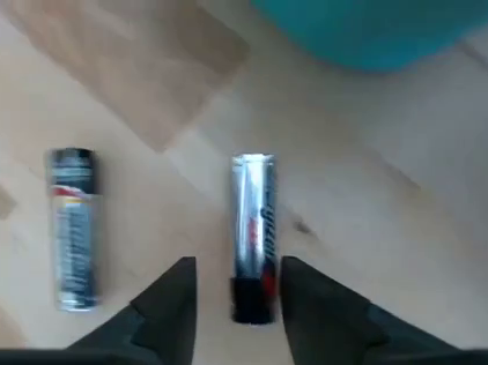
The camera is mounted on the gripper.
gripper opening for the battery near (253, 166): 0.012 meters.
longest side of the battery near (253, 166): 0.050 meters.
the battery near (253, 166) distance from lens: 0.111 meters.
